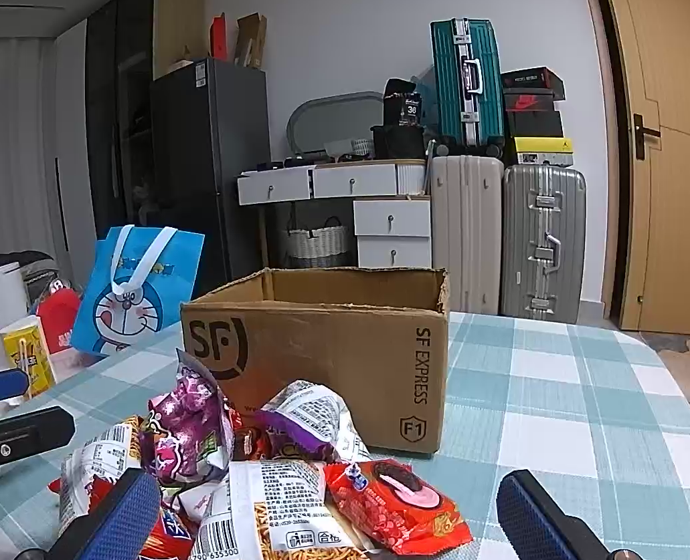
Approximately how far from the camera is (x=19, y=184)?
2.642 metres

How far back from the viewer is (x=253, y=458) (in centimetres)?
23.0

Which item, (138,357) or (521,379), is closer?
(521,379)

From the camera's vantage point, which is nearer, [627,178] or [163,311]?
[163,311]

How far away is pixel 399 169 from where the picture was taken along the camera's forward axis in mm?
1819

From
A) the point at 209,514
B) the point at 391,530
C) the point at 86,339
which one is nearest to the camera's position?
the point at 209,514

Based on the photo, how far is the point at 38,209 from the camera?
283.3cm

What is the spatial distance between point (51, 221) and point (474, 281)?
3.350 m

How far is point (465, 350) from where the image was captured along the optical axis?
17.84 inches

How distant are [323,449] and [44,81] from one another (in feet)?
13.419

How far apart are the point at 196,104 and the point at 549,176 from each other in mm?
1816

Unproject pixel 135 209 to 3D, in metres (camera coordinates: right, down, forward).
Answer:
(-1.434, -0.547, 2.583)

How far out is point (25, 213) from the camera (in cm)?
272.6

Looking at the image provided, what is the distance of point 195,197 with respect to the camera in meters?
2.220

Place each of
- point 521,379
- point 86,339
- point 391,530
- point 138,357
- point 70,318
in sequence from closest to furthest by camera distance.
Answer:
point 391,530
point 521,379
point 138,357
point 86,339
point 70,318

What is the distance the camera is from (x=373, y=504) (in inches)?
7.08

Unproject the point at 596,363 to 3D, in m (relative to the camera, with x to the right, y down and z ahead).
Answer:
(0.289, 0.082, 0.401)

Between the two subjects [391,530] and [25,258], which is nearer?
[391,530]

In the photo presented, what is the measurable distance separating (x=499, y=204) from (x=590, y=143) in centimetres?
81.4

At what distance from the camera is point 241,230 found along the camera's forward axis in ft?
7.542

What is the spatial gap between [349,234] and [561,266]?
1054mm

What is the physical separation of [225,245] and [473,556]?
2189 millimetres

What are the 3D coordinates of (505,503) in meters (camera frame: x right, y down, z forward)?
(0.043, 0.056, 0.089)
